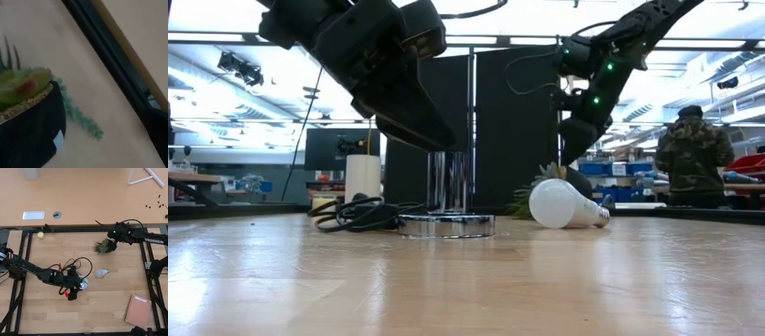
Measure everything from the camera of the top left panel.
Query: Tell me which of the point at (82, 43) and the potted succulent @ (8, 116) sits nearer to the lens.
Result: potted succulent @ (8, 116)
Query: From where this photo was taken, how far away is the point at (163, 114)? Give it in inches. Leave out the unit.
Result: 4
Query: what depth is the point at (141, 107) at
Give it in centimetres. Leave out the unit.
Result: 24
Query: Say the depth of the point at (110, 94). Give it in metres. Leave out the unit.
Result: 0.24
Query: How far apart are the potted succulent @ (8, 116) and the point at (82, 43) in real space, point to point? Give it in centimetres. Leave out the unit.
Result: 18
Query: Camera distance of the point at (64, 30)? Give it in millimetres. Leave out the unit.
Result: 228
